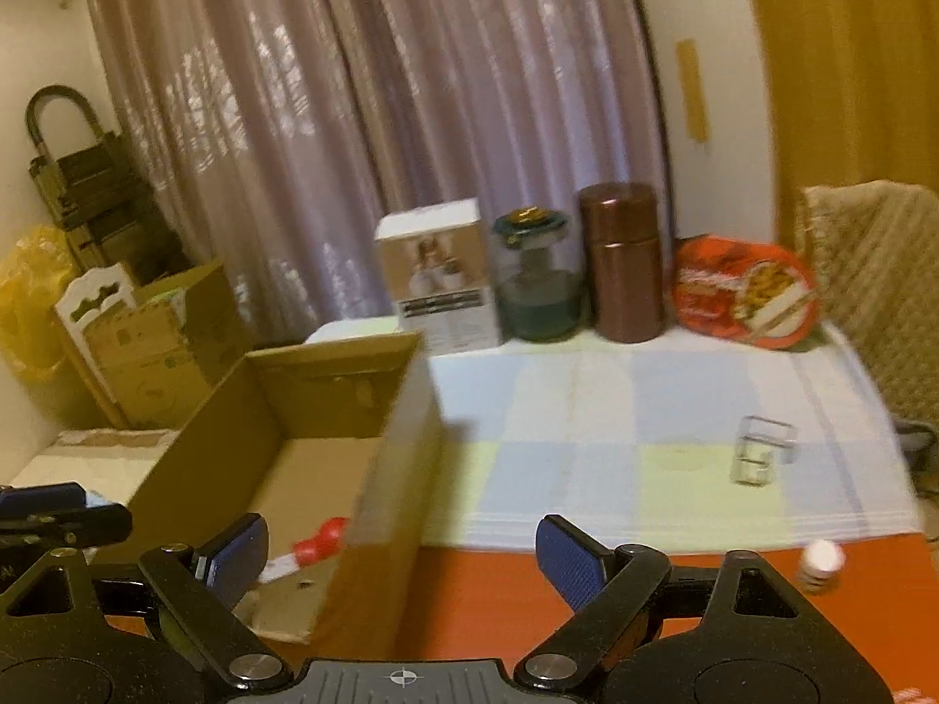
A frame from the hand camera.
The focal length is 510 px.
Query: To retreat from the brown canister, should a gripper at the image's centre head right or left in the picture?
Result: left
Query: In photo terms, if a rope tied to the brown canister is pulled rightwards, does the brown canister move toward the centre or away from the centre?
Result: away from the centre
